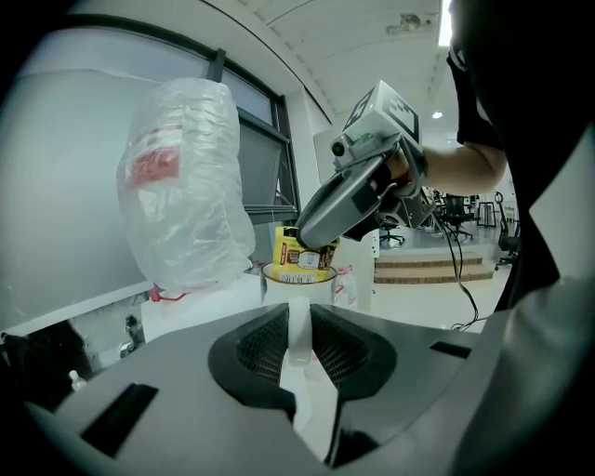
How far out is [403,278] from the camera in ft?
5.90

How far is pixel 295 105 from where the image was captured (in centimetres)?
160.0

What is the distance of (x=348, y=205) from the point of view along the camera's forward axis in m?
0.11

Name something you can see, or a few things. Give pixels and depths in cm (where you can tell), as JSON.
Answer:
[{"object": "yellow printed packet", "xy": [299, 254], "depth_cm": 12.9}, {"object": "large clear plastic bag", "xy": [186, 185]}, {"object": "white counter", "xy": [201, 298], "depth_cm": 24.6}, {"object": "pale cup", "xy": [276, 294], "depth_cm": 11.9}]

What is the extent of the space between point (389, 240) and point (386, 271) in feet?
4.80

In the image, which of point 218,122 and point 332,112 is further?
point 332,112

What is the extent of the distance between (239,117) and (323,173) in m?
1.04

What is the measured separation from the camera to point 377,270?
7.142 feet

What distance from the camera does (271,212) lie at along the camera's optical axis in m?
1.32

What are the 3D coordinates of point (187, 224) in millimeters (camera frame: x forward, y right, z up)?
(182, -170, 18)

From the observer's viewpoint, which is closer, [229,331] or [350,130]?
[229,331]

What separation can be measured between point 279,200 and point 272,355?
5.486 feet

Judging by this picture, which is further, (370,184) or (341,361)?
(370,184)

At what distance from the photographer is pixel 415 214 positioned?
0.14 meters

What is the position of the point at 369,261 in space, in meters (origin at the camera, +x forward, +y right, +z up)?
(1.395, 0.758, -0.271)

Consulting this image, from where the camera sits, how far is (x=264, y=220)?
4.083ft

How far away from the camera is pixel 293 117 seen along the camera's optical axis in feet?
5.34

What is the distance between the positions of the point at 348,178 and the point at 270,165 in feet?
5.23
